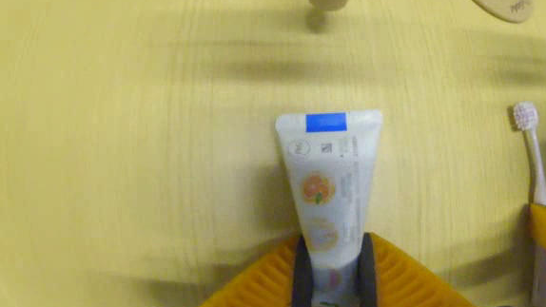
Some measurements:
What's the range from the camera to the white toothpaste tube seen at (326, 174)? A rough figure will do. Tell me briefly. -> Estimated at 139 mm.
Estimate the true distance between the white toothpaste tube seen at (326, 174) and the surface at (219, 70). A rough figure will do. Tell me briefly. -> About 84 mm, straight-line.
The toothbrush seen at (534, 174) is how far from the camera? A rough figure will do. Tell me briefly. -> Somewhere near 155 mm.
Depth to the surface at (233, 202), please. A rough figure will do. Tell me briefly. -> 154 mm or so.
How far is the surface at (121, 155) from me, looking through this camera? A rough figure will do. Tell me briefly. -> Around 155 mm.
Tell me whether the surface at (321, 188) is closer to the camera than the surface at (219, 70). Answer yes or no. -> yes
